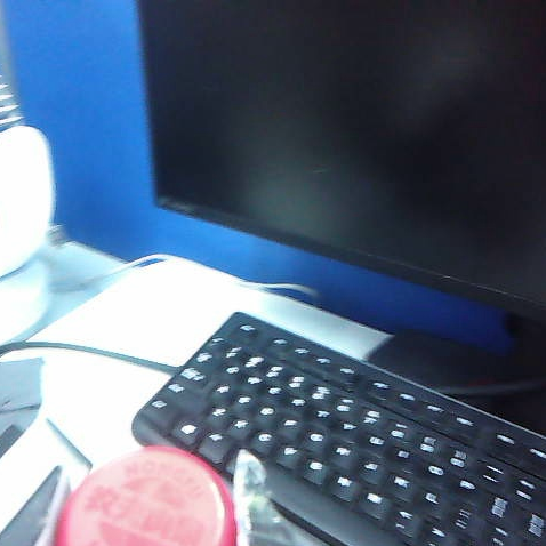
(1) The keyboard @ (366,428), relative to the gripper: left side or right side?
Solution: right
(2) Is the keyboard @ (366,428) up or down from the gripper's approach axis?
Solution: down
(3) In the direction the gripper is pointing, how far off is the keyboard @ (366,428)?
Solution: 7.4 in
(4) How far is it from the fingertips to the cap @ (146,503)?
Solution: 0.3 in
